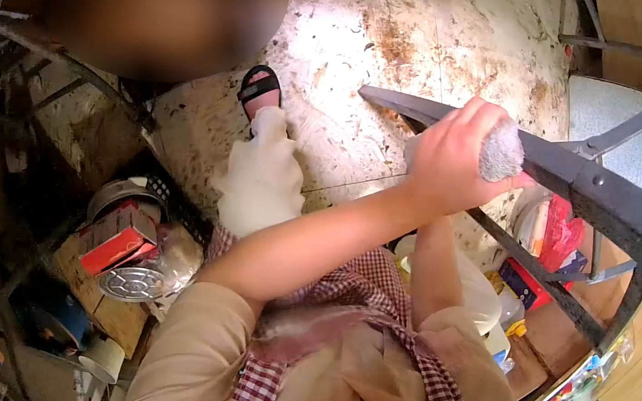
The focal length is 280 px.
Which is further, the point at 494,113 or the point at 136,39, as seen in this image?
the point at 136,39

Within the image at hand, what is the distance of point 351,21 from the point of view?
1.920ft

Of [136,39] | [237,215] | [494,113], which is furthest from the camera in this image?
[136,39]

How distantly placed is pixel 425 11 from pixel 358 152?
0.450m

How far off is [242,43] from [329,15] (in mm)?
226

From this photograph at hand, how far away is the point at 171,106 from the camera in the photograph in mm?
603

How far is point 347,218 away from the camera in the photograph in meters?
0.241

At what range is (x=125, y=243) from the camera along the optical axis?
0.471 metres

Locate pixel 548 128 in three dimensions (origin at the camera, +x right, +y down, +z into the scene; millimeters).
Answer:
(917, -267, 810)

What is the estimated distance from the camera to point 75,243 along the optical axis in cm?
50.1

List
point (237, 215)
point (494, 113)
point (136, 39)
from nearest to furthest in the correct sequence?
point (494, 113)
point (237, 215)
point (136, 39)

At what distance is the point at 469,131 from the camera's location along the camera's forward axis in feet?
0.669

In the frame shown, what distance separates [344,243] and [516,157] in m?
0.163

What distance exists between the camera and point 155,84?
56.8cm

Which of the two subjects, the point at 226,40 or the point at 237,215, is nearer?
the point at 237,215

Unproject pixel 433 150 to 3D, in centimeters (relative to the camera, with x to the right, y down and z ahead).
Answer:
(10.0, -4.4, 23.0)

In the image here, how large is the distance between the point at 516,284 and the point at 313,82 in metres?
1.191

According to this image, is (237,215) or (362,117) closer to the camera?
(237,215)

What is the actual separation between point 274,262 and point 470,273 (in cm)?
55.3

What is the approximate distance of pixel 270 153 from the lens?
374 mm

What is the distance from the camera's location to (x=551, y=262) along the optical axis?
32.50 inches

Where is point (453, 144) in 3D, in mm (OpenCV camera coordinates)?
(112, -46, 212)

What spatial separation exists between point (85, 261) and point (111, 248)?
0.367 ft
